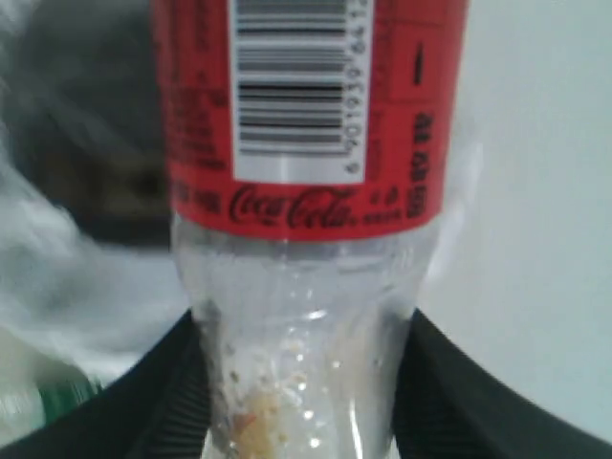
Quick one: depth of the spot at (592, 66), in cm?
35.1 cm
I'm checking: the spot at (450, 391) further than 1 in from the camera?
Yep
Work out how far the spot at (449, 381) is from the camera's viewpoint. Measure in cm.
8.1 cm
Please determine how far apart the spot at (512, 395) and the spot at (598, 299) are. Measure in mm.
364 mm
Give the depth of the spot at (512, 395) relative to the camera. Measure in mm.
77 mm
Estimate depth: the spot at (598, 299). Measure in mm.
378 mm
